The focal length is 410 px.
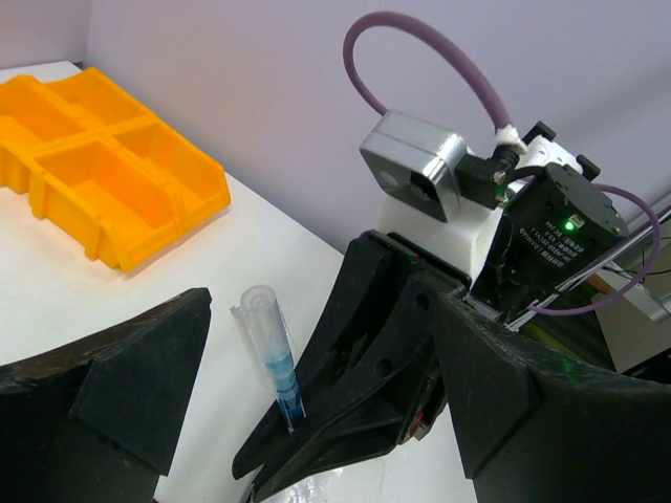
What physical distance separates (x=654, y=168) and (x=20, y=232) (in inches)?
33.89

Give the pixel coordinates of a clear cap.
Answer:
[262,321]

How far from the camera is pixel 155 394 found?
0.351 ft

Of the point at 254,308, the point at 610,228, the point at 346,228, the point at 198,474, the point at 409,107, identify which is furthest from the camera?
the point at 346,228

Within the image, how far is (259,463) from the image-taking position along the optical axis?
0.184 m

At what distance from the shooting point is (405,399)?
0.199 meters

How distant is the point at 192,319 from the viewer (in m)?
0.133

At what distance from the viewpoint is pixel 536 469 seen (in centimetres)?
7.4

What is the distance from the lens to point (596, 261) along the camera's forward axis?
0.224 metres

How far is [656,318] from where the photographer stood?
0.732 m

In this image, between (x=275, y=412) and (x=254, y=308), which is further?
(x=275, y=412)

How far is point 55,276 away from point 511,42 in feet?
2.220

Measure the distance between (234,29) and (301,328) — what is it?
519 millimetres

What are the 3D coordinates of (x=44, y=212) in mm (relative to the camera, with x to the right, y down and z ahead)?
(-379, -56, 530)

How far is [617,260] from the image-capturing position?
68.0cm

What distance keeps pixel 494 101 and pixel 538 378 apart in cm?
13.6

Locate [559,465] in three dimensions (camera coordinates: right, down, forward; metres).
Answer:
(0.037, 0.035, 0.067)

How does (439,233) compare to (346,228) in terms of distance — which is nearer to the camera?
(439,233)
